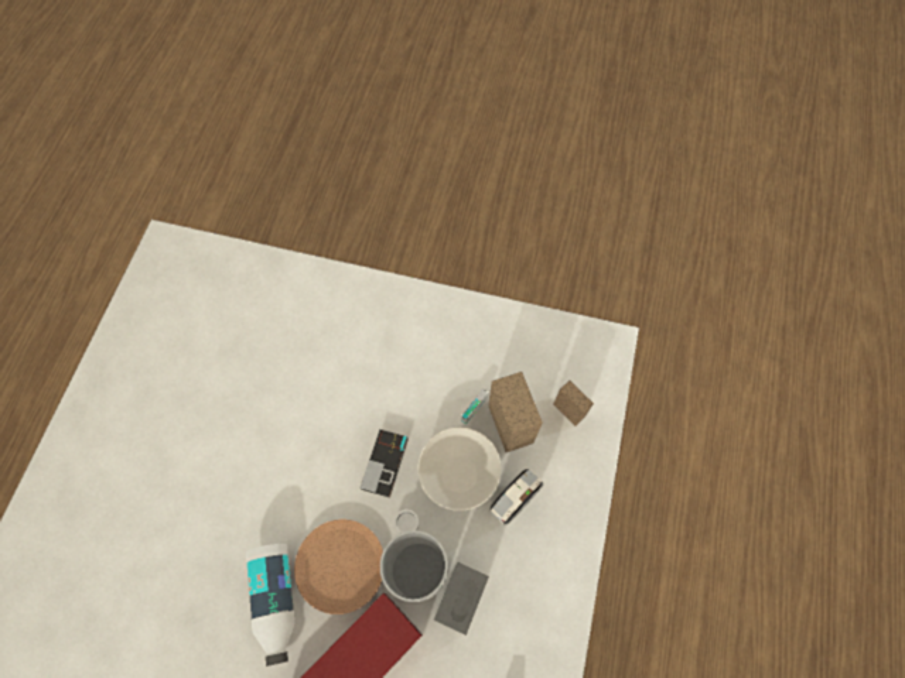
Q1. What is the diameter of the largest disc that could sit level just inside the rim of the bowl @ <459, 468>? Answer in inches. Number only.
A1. 4.7

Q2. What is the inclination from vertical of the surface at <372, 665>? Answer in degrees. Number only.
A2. 90

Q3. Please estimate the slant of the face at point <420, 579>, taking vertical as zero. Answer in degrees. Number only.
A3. 90

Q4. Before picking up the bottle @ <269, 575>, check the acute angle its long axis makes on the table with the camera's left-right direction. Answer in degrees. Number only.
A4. 78

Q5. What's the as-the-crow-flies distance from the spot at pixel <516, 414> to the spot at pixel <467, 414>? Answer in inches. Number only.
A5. 4.8

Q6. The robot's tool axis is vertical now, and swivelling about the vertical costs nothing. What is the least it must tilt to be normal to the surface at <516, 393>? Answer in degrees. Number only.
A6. 0

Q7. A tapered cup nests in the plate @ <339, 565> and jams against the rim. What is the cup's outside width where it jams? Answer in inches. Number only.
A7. 5.1

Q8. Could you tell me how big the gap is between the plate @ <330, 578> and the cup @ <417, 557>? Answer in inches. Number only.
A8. 0.3

